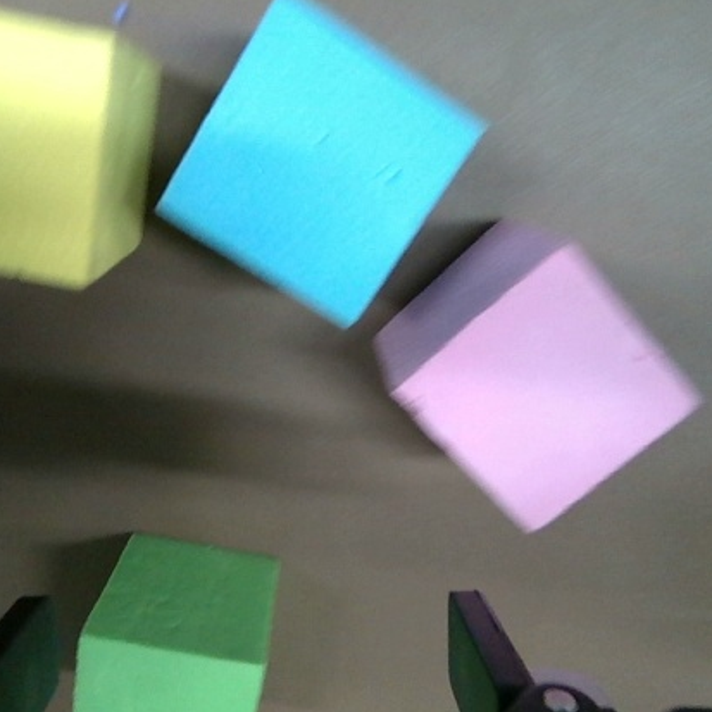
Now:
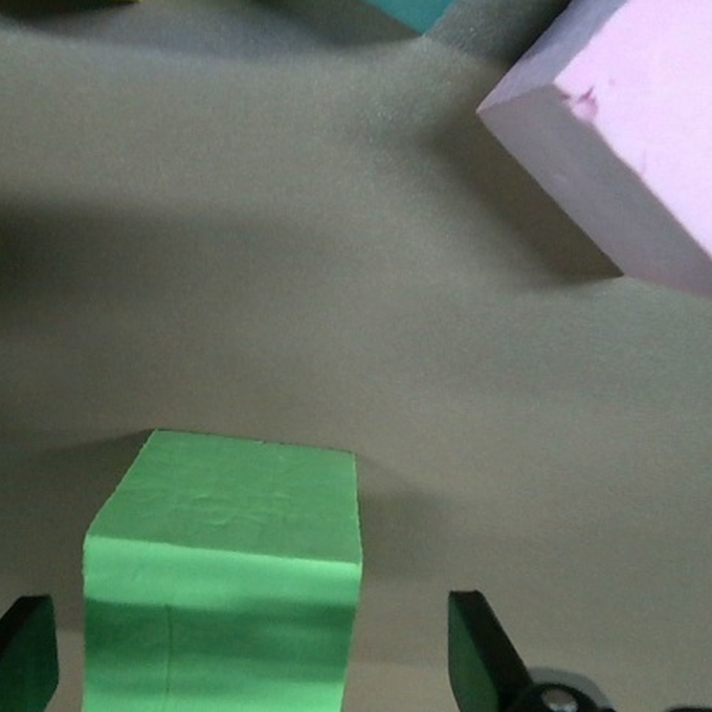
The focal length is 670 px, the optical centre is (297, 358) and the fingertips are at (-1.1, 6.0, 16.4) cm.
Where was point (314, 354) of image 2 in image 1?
[251, 487]
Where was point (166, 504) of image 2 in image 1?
[137, 607]
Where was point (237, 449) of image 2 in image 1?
[192, 554]
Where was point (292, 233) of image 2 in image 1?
[241, 406]
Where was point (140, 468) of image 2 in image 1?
[121, 572]
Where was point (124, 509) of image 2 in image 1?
[108, 611]
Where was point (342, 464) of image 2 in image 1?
[266, 571]
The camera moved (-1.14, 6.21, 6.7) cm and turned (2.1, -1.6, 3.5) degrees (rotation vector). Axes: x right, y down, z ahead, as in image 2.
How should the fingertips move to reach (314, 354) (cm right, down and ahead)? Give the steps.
Match in image 1: (251, 487)
Lens distortion: small
Corrected for the turn = (251, 487) rotated by (-2.1, 1.6, -3.5) degrees = (278, 514)
Shift in y = 514 − 354 = 160 px
Pixels from centre = 514 − 358 = 156 px
Depth = (focal length × move down − pixels from centre × move ahead) ÷ shift = (670 × 6.21 − 156 × 6.7) ÷ 160 = (4160.7 − 1045.2) ÷ 160 = 3115.5 ÷ 160 = 19.5 cm
Right of the camera = (x − centre x) × depth ÷ focal length = (314 − 297) × 19.5 ÷ 670 = 0.5 cm
Down from the camera = (y − centre y) × depth ÷ focal length = (354 − 358) × 19.5 ÷ 670 = -0.1 cm
Offset = (right, down, depth) − fingertips = (0.5, -0.1, 19.5) − (-1.1, 6.0, 16.4) = (1.6, -6.1, 3.1) cm
Between the fingers? no
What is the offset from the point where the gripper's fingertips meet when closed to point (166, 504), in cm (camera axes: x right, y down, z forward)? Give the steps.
Match in image 1: (137, 607)
Lens distortion: small
Corrected for the turn = (137, 607) rotated by (-2.1, 1.6, -3.5) degrees = (171, 643)
Shift in y = 643 − 504 = 139 px
Pixels from centre = 643 − 358 = 285 px
Depth = (focal length × move down − pixels from centre × move ahead) ÷ shift = (670 × 6.21 − 285 × 6.7) ÷ 139 = (4160.7 − 1909.5) ÷ 139 = 2251.2 ÷ 139 = 16.2 cm
Right of the camera = (x − centre x) × depth ÷ focal length = (166 − 297) × 16.2 ÷ 670 = -3.2 cm
Down from the camera = (y − centre y) × depth ÷ focal length = (504 − 358) × 16.2 ÷ 670 = 3.5 cm
Offset = (right, down, depth) − fingertips = (-3.2, 3.5, 16.2) − (-1.1, 6.0, 16.4) = (-2.1, -2.5, -0.2) cm
Between the fingers? no
